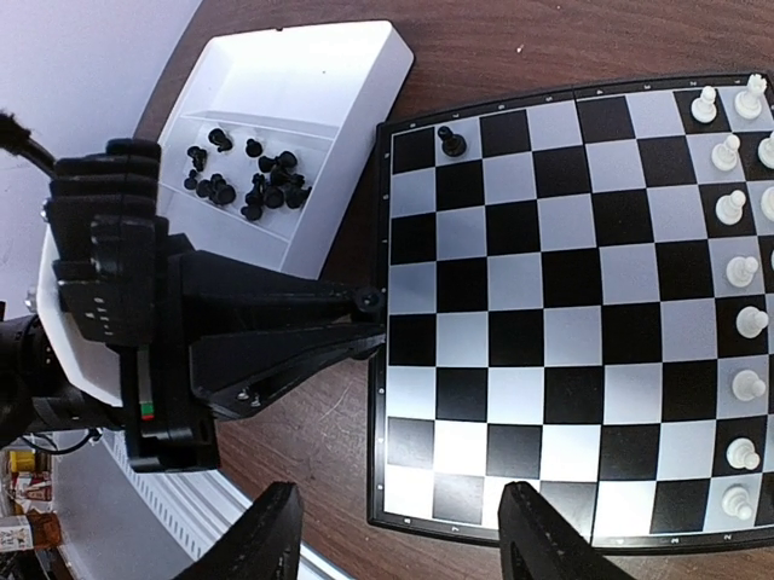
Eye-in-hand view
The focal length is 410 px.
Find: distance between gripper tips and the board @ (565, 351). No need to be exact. 14 cm.
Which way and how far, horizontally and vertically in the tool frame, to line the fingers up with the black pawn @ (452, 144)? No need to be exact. 3 cm to the right, then 7 cm up.
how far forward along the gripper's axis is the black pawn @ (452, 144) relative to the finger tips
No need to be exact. 20 cm.
